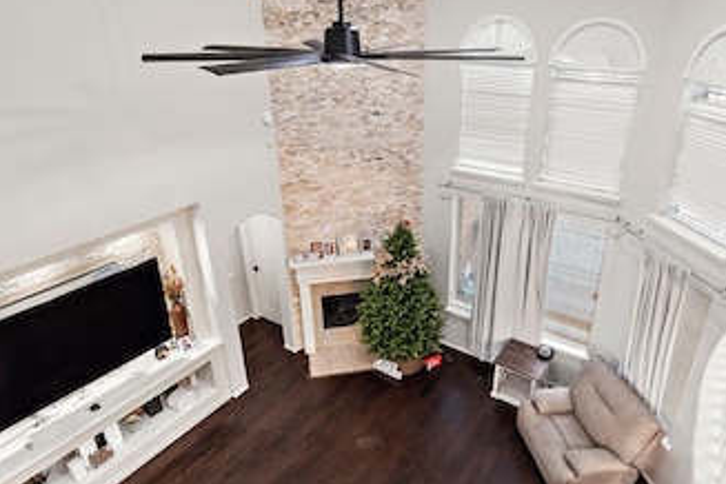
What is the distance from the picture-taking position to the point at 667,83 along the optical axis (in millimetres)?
4013

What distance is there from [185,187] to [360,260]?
213 cm

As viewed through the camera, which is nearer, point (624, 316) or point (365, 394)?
point (624, 316)

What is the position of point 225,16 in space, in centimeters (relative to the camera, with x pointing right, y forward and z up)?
(-115, 446, 197)

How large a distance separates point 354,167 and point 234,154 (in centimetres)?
136

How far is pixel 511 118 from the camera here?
526cm

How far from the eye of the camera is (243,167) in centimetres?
506

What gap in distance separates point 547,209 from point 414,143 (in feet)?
5.62

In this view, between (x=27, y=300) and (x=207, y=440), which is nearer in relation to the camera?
(x=27, y=300)

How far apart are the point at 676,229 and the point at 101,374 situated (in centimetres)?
519

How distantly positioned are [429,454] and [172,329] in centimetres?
288

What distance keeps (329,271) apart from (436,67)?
260cm

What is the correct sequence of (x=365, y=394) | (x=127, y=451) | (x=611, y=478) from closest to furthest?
(x=611, y=478), (x=127, y=451), (x=365, y=394)

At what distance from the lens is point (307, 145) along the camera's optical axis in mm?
5435

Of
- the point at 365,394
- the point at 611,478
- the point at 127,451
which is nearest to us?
the point at 611,478

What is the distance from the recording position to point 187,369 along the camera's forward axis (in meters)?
5.26

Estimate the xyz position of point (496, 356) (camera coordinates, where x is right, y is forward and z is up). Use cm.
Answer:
(166, 597, -137)

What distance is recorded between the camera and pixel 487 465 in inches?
190

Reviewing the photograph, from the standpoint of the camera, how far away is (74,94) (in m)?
3.74

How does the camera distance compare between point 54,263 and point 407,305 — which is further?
point 407,305

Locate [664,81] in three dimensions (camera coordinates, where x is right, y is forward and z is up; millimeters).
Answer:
(2608, 4044, 1383)

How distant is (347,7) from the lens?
507cm

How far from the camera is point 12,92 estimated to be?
3.44 meters
